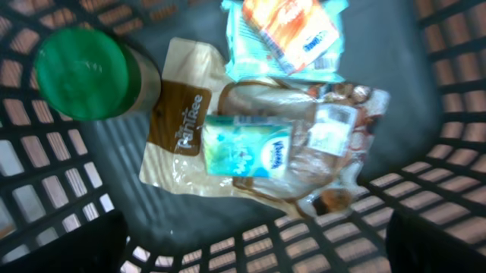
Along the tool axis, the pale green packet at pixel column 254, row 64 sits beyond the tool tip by 0.172 meters.
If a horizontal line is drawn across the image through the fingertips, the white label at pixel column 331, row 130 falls above it.
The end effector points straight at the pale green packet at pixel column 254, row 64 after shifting 0.010 meters to the right and 0.031 meters up.
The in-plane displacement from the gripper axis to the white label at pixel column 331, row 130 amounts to 0.086 meters to the right and 0.028 meters down.
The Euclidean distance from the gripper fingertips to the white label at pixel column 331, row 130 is 0.175 meters.
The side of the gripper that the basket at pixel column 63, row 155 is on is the left.
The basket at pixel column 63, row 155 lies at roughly 0.214 meters from the camera.
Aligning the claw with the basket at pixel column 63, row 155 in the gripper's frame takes 0.157 meters to the left and 0.036 meters down.
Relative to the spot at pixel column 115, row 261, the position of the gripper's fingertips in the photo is higher.
